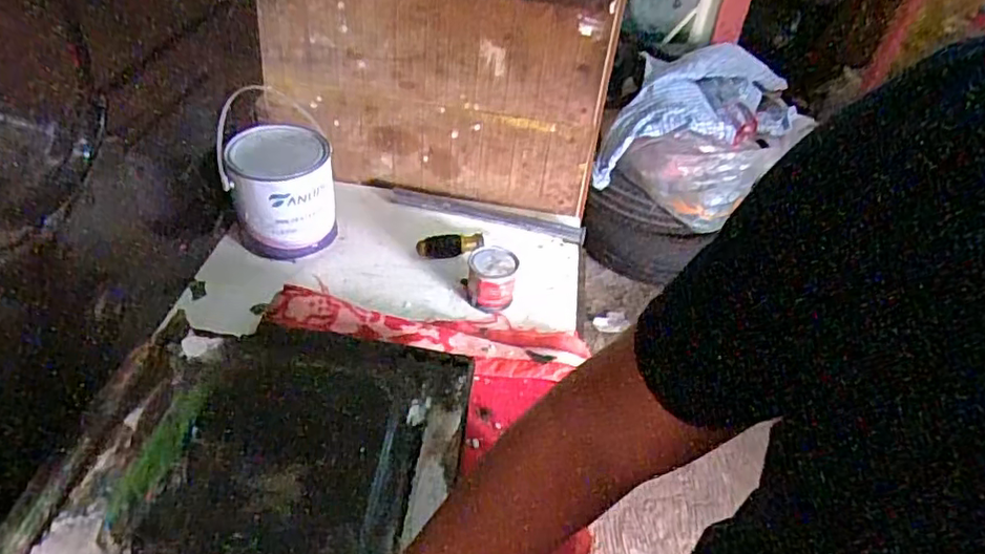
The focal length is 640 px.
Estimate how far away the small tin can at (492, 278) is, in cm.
94.6
